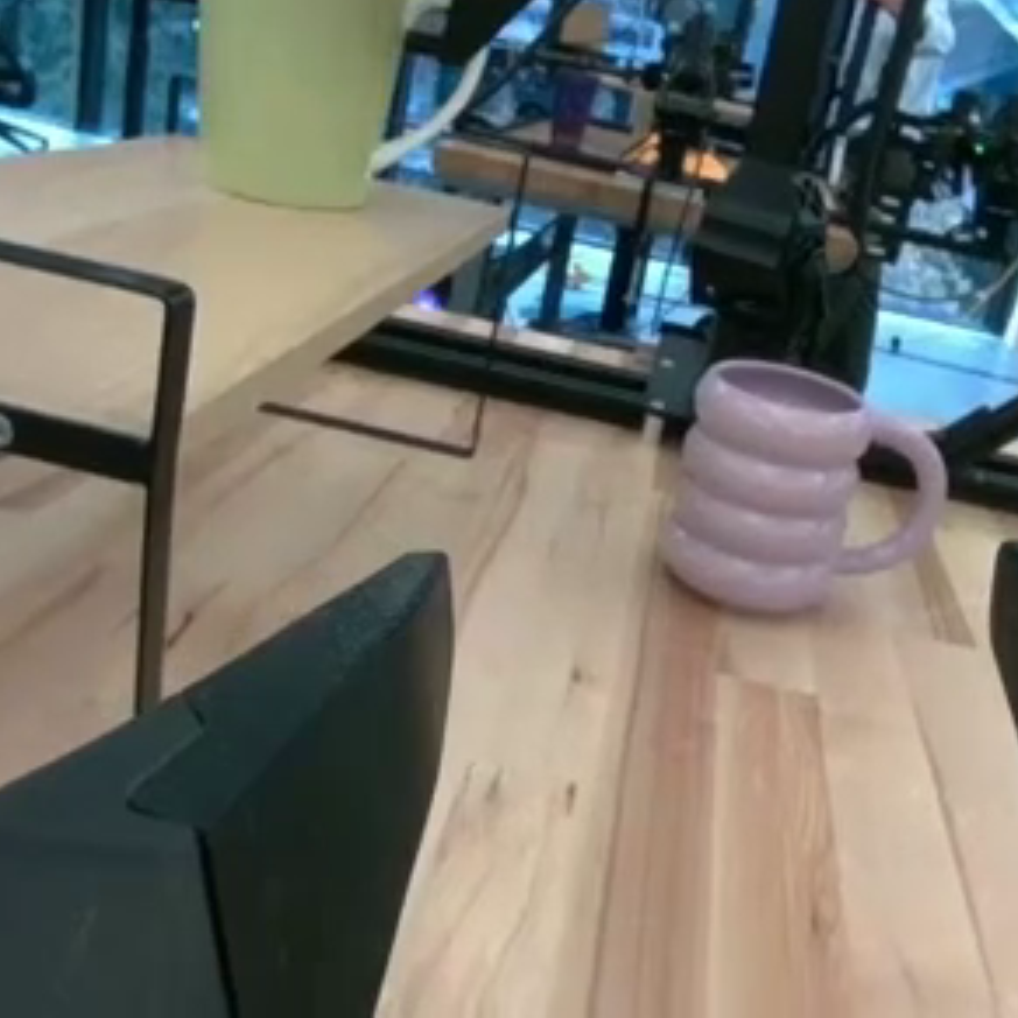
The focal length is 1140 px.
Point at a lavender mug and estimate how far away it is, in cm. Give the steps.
Location: (785, 428)
Edges: (781, 612), (835, 383)
Apparent size = sqrt((835 - 781)^2 + (612 - 383)^2) = 235 px
True size: about 11.7 cm
Depth = focal length * true size / apparent size = 1140 * 11.7 / 235 = 56.8 cm
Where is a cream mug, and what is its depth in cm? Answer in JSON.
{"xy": [309, 1], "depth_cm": 47.2}
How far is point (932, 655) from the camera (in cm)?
55.0
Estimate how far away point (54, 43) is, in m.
4.056
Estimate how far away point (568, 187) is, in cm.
220.8
